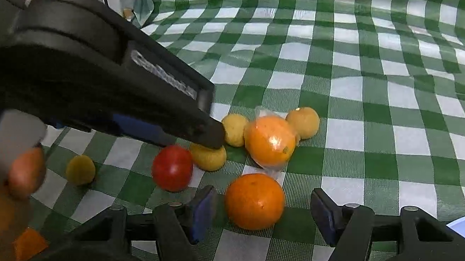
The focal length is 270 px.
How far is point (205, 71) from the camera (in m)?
0.28
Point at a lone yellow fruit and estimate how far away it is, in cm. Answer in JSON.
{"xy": [80, 170], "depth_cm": 17.7}
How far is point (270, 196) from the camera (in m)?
0.16
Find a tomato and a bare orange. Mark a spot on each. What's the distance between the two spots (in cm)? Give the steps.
Tomato: at (171, 168), depth ≈ 17.6 cm
Bare orange: at (255, 201), depth ≈ 15.5 cm
Gap across the image ≈ 6.1 cm
Depth gap = 17.6 − 15.5 = 2.1 cm
Straight-line distance = √(gap across the image² + depth gap²) = √(6.1² + 2.1²) = 6.5 cm
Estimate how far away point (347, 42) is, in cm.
31.7
